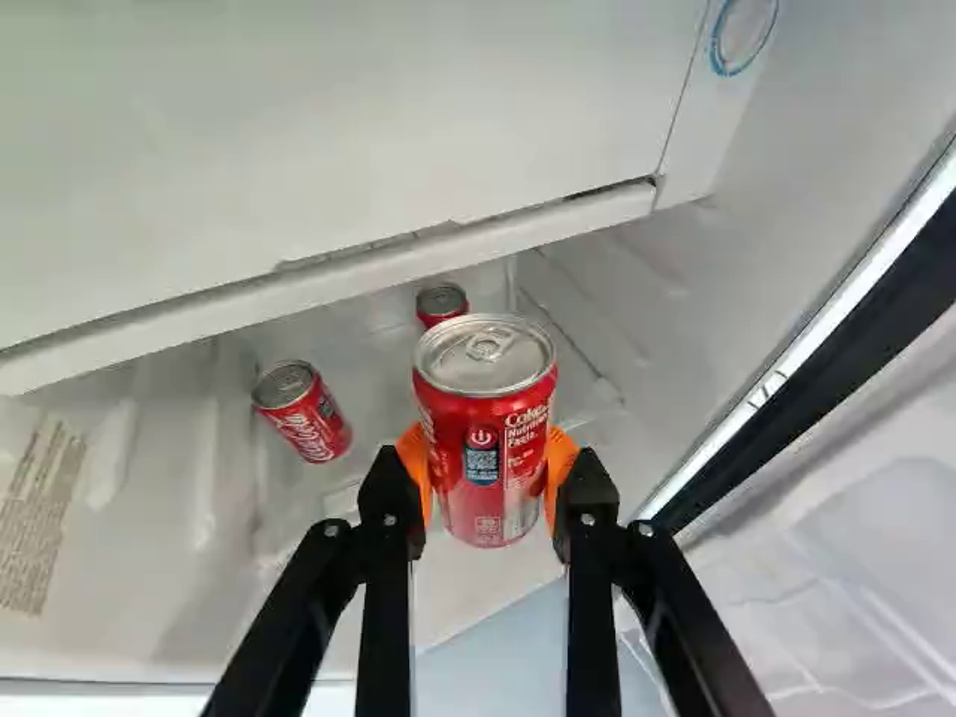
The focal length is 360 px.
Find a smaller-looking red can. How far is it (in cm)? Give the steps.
Position in the image: (439, 306)
Edge pixels: (415, 313), (465, 292)
Size in the image = √((465 − 415)² + (313 − 292)²) = 54 px
Actual size ≈ 5.8 cm
Distance from the camera = focal length × actual size / size in the image = 360 × 5.8 / 54 = 38.7 cm
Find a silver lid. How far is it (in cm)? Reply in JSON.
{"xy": [486, 356], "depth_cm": 13.2}
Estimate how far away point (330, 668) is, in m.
0.412
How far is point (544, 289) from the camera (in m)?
0.487
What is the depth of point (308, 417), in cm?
31.5
